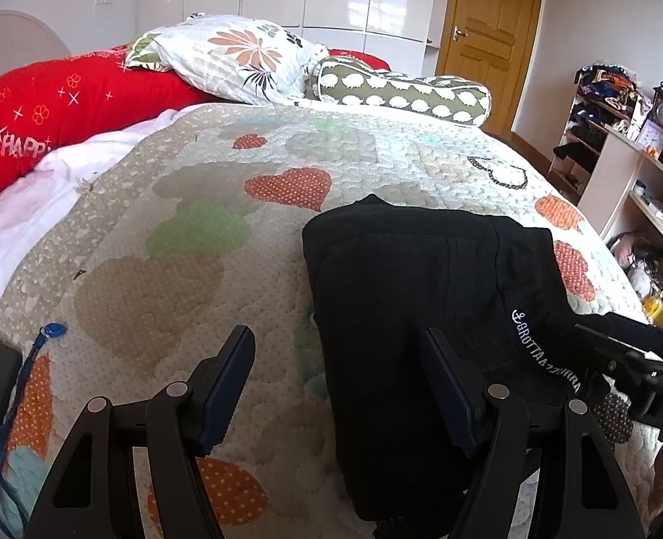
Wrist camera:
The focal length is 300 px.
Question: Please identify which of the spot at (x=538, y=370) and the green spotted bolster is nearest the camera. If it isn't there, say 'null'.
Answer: The spot at (x=538, y=370).

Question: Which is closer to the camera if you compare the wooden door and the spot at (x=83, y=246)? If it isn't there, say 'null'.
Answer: The spot at (x=83, y=246).

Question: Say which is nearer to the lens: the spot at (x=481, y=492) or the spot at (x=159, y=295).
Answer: The spot at (x=481, y=492).

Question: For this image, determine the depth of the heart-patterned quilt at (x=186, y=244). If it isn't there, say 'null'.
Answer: 8.7 inches.

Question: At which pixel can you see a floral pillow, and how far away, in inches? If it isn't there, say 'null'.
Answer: (x=234, y=57), 18.1 inches

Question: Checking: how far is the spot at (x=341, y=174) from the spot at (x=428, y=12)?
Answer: 79.8 inches.

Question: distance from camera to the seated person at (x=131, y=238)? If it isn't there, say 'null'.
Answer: null

